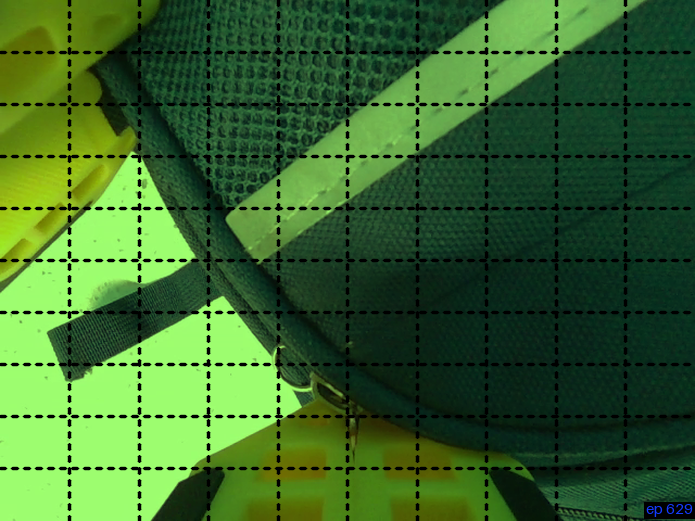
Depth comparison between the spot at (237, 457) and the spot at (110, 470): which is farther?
the spot at (110, 470)

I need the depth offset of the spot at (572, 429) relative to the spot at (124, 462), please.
-148 mm

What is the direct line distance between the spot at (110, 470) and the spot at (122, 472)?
7 mm

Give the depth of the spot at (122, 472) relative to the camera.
223 mm

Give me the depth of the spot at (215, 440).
215 mm

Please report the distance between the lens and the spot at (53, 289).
233 mm

